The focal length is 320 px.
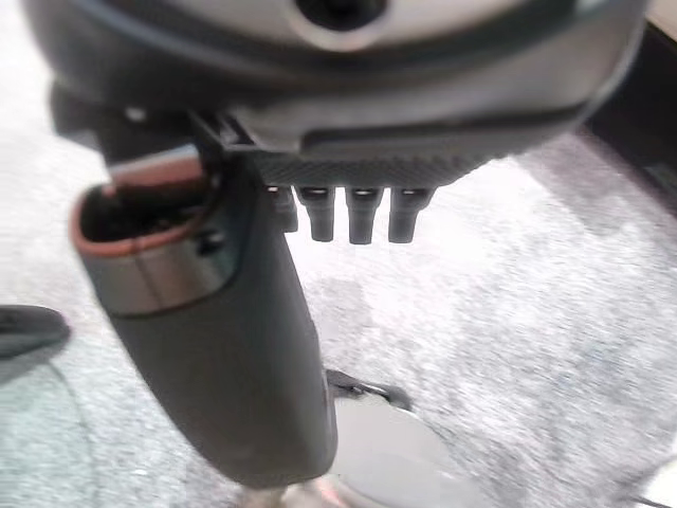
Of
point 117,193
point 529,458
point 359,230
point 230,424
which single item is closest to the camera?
point 117,193

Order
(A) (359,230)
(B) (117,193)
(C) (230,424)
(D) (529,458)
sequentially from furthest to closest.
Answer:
(D) (529,458) > (A) (359,230) > (C) (230,424) > (B) (117,193)

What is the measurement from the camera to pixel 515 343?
1.589ft

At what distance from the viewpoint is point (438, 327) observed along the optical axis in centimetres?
48.2

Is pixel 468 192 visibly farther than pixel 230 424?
Yes

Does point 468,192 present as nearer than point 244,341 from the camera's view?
No

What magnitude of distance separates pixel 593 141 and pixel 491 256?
0.318 meters

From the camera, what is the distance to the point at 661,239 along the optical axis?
543mm

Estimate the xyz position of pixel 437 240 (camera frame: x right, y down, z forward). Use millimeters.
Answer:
(160, -39, 518)

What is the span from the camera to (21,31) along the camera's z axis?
618mm

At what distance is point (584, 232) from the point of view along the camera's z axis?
539 mm

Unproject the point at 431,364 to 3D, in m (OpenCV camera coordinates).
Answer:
(0.135, 0.146, 0.468)

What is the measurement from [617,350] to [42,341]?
0.836 meters

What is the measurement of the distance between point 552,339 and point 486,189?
261 millimetres

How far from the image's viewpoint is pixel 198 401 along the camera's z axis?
69mm

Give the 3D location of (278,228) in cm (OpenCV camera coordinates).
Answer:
(-1.4, -0.8, 7.2)

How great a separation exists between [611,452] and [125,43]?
64.6 cm

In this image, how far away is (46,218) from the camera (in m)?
0.505

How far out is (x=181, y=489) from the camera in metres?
0.408

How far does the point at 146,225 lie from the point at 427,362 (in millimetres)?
470

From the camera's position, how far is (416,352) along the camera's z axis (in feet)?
1.543

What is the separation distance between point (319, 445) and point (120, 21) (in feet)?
0.339
